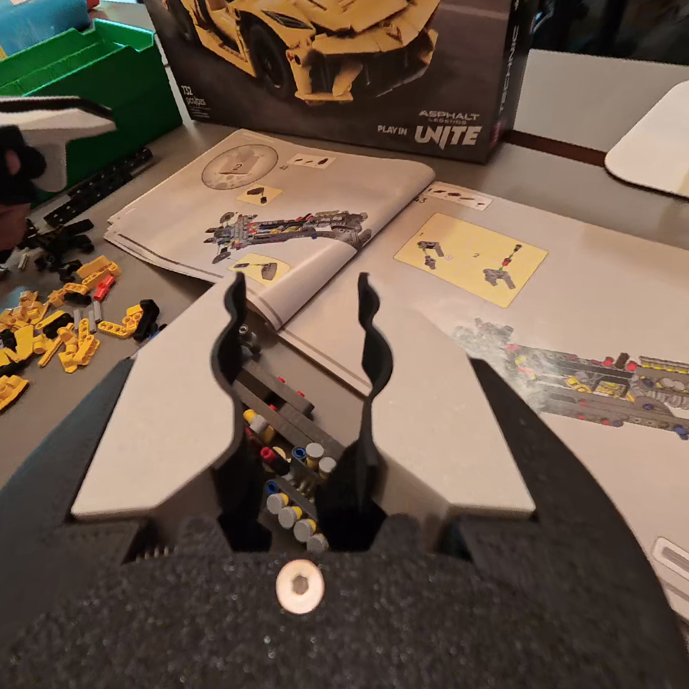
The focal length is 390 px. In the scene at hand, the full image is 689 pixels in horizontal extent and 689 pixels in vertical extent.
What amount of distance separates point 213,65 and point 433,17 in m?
0.25

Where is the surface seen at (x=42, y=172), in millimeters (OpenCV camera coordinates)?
(-236, -135, 270)

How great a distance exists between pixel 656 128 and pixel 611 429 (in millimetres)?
273

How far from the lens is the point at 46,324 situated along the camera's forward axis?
0.960ft

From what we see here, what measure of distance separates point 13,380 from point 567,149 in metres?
0.47

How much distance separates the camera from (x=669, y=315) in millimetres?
234

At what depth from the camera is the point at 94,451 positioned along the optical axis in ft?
0.22

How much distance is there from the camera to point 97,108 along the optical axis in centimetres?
28.3

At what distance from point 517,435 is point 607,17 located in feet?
5.72

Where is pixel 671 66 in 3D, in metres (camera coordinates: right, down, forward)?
(0.298, -0.261, 0.377)

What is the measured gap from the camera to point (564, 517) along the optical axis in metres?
0.07

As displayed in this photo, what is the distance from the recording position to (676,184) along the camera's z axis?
289 mm

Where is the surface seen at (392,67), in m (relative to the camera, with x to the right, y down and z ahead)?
(0.035, -0.228, 0.308)

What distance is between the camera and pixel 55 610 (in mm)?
50

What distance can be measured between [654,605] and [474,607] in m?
0.03

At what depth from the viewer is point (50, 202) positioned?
41.7cm

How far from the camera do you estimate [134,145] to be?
0.45 m

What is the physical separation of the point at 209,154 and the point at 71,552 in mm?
457
